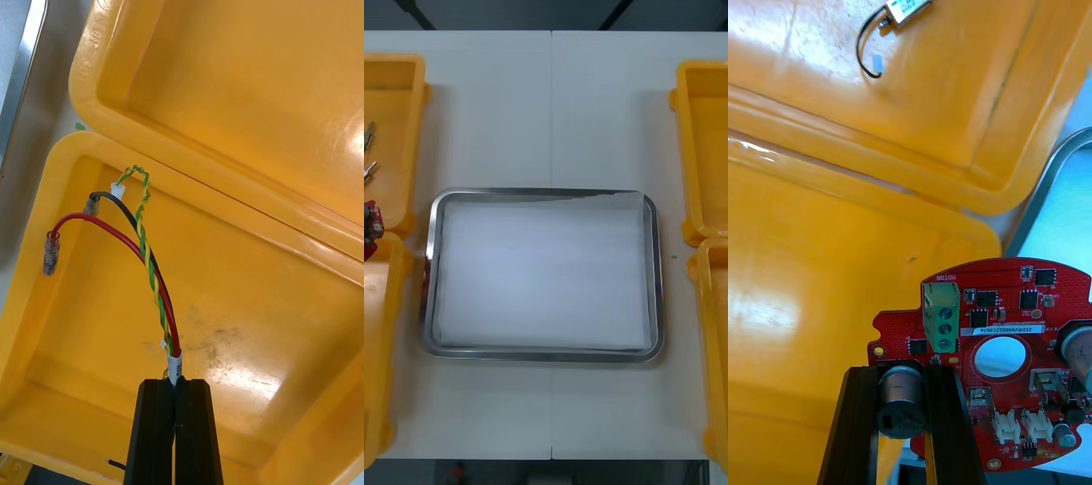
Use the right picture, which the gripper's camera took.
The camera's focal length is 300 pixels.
Where along the depth axis is point <784, 87>, counting from the camera? Answer: 0.209 m, roughly.
Give the depth of point <977, 139> relative to the camera. Answer: About 0.232 m.
Is it the case that point <832, 178> is closer to the camera than the round red circuit board at <1002, 356>? Yes or no? Answer: Yes.
closer to camera: point <964, 98> or point <756, 443>? Answer: Point <964, 98> is in front.
Judge whether point <977, 234> lies more than 0.1 m away from the camera. Yes or no? Answer: Yes.
Depth reading at point <819, 264>? Answer: Roughly 0.257 m from the viewpoint.
How far apart, point to point, are point <784, 87> and the round red circuit board at <1002, 356>? Answer: It's about 0.299 m.
